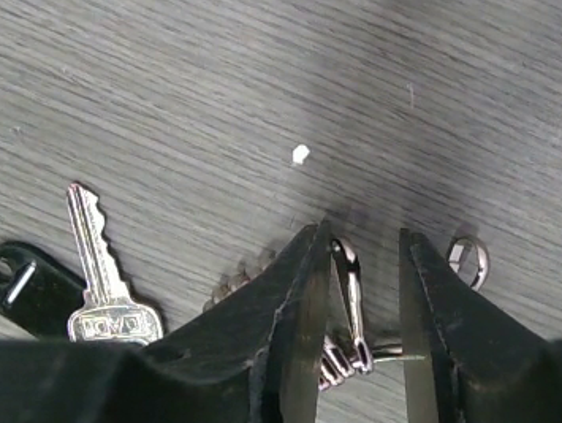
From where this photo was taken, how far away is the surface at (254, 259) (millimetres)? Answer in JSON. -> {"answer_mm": 160}
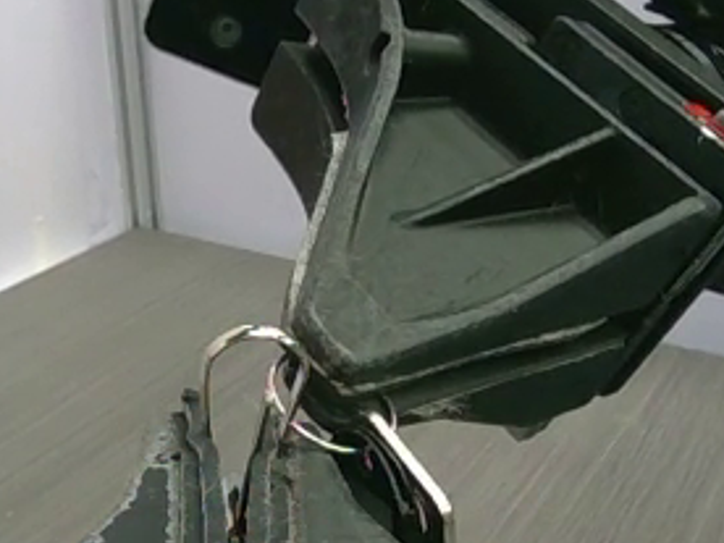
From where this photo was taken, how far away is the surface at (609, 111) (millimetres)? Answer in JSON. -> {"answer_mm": 189}
